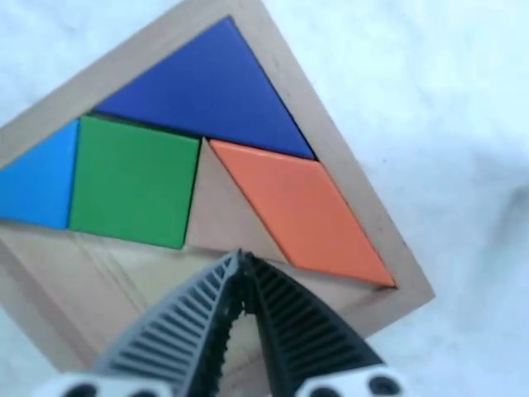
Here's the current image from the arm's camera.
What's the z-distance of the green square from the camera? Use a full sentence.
The green square is at a depth of 113 mm.

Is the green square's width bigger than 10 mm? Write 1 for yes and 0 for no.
1

